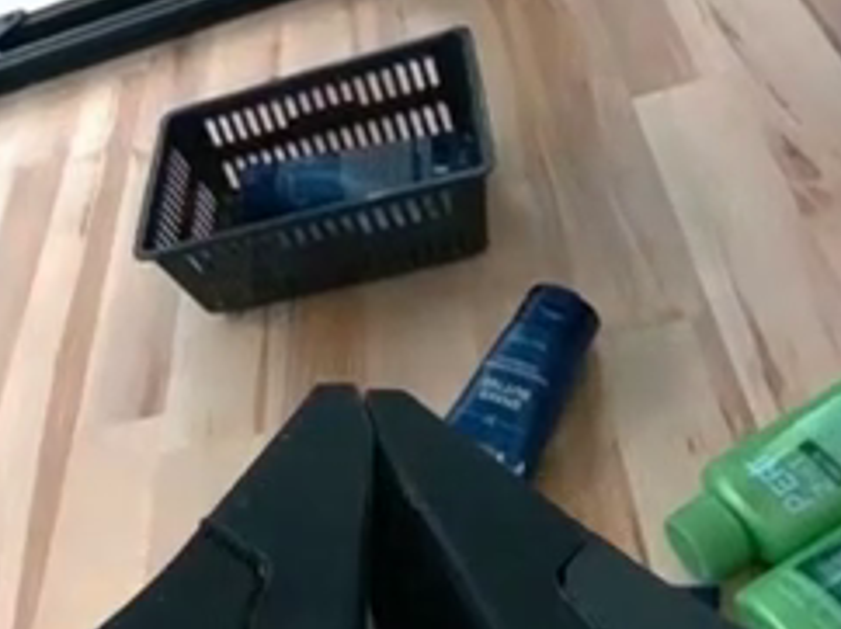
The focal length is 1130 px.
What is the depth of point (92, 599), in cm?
42.1
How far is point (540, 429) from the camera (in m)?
0.388
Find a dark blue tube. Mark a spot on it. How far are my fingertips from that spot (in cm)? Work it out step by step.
Where the fingertips would meet: at (358, 460), depth: about 11.0 cm
Dark blue tube: at (529, 366), depth: about 39.6 cm
Forward = object depth - fingertip depth = 39.6 - 11.0 = 28.6 cm
Right of the fingertips: about 8.7 cm
Down from the fingertips: about 1.7 cm
Total distance = sqrt(forward^2 + right^2 + down^2) = sqrt(28.6^2 + 8.7^2 + 1.7^2) = 29.9 cm
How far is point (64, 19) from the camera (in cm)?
79.9
